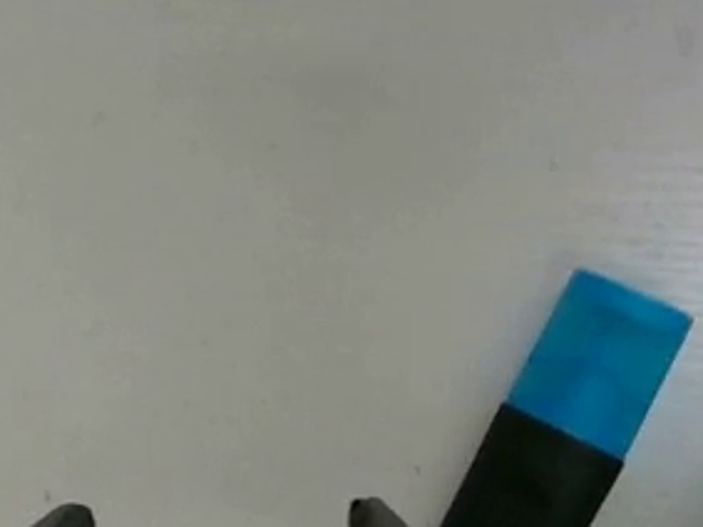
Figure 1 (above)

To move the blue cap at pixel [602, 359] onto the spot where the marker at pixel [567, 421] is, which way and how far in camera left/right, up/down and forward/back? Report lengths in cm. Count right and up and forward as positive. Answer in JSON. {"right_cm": -0.7, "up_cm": -1.2, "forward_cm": 0.1}
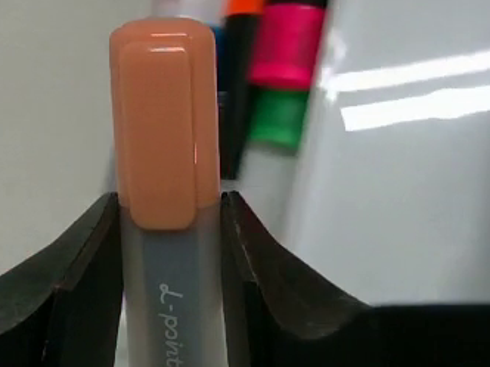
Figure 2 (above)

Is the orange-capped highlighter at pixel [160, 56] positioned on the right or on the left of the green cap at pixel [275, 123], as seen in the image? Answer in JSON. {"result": "left"}
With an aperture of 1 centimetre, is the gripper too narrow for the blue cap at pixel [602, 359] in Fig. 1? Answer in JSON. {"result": true}
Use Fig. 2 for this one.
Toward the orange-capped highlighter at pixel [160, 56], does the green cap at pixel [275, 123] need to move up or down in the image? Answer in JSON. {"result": "up"}
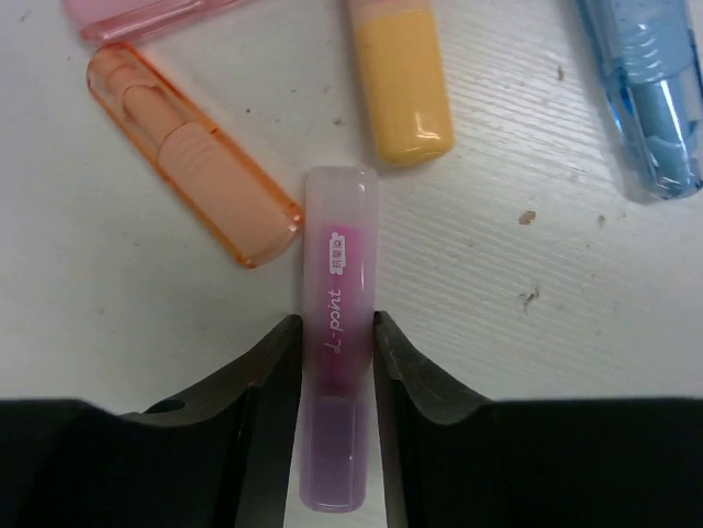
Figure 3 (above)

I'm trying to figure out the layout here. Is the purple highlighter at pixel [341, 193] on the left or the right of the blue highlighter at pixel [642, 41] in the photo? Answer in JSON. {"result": "left"}
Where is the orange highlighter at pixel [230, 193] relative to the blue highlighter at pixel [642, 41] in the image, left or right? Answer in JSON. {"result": "left"}
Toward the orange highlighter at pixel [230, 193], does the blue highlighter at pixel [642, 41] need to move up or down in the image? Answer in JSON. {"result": "down"}
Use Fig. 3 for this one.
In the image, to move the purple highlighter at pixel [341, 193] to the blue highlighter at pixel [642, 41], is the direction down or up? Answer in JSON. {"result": "up"}
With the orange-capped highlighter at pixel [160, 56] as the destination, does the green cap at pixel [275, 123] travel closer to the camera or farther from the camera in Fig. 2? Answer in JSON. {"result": "closer"}
